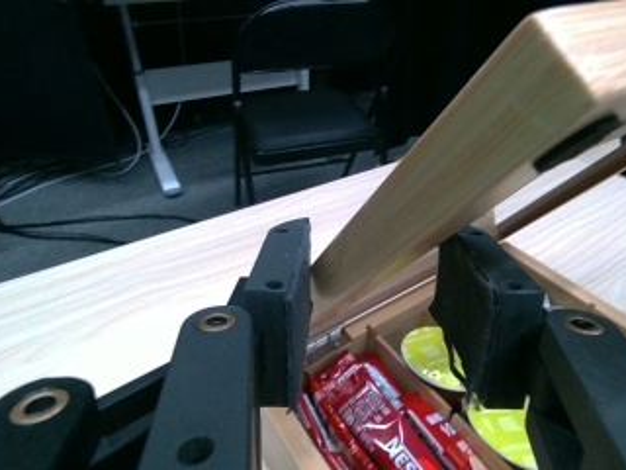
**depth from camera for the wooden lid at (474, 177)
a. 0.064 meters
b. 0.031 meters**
a

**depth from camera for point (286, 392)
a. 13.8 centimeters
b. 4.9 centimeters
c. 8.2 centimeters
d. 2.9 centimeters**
c

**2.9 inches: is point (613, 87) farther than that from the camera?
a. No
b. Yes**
a

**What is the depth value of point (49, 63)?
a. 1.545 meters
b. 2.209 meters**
a

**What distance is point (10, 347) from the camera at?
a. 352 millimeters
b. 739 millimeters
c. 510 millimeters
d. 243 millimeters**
a

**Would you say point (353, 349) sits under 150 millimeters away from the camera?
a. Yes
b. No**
b

